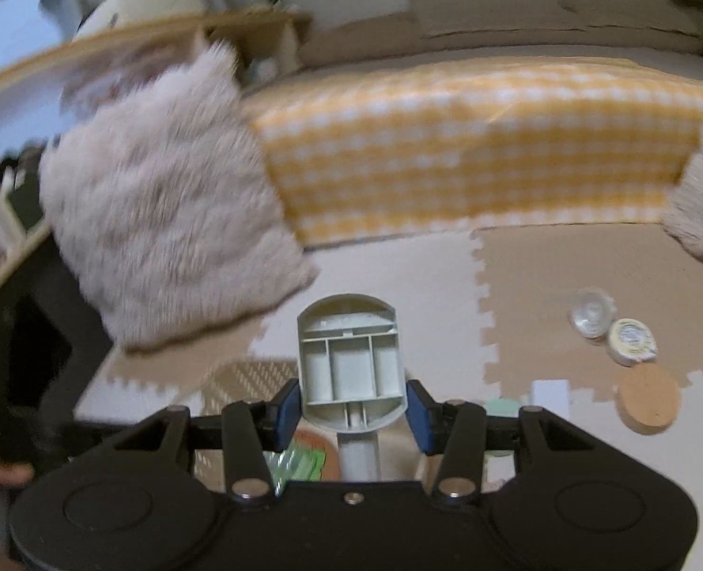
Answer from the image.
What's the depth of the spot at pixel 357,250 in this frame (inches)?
21.2 in

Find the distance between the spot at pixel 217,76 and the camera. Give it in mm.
374 mm

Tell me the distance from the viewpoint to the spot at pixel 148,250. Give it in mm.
405 mm

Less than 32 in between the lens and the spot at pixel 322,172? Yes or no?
yes

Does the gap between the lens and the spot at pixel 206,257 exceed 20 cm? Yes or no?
yes

